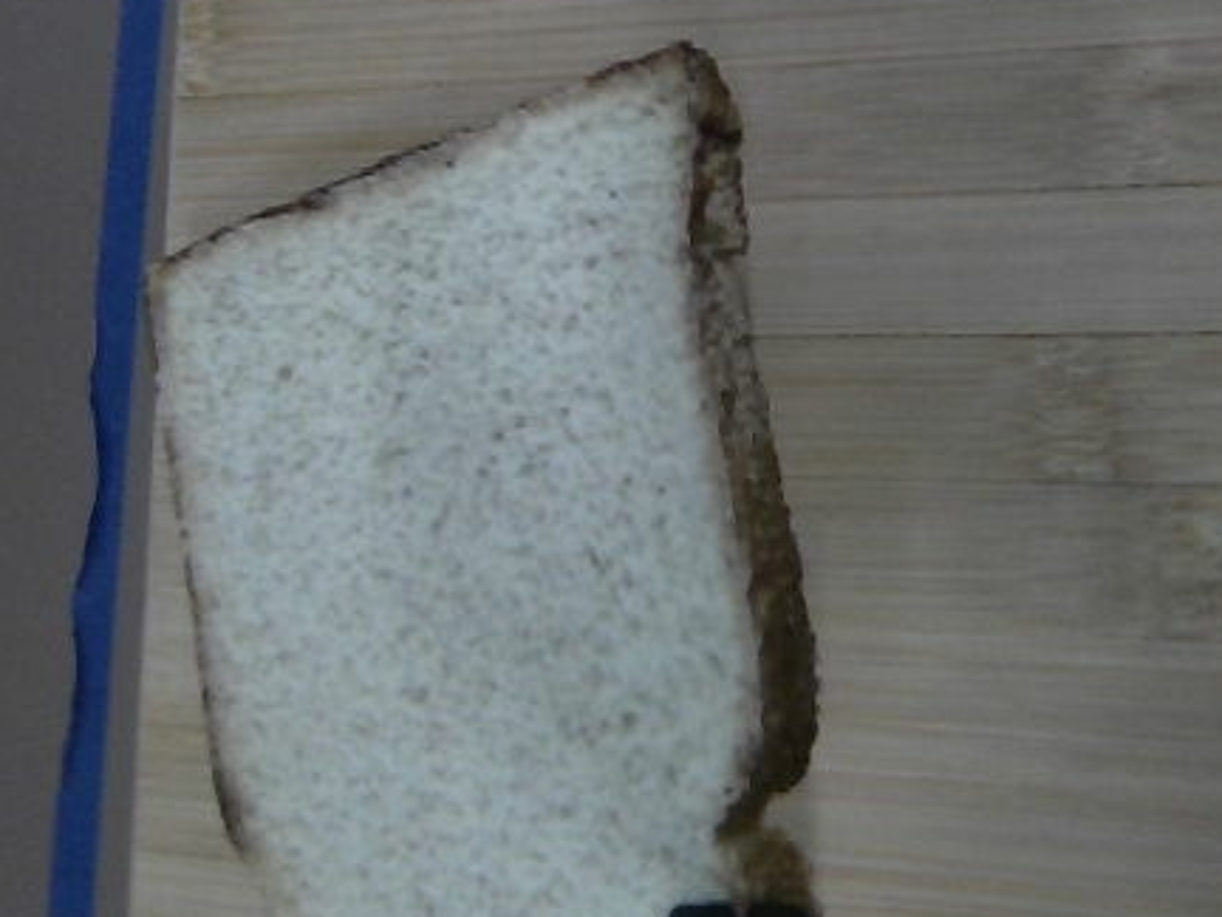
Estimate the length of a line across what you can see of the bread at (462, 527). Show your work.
True span ~ 7.6 cm
Edge pixels: (192, 566), (777, 483)
Span in pixels = sqrt((777 - 192)**2 + (566 - 483)**2) = 591 px
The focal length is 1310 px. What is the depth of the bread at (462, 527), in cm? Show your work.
Depth = focal length * true span / span in pixels = 1310 * 7.6 / 591 = 16.8 cm
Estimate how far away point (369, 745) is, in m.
0.157
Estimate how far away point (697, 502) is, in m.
0.151
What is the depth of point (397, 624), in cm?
15.8
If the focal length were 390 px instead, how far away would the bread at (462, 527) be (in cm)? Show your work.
Depth = focal length * true span / span in pixels = 390 * 7.6 / 591 = 5.0 cm
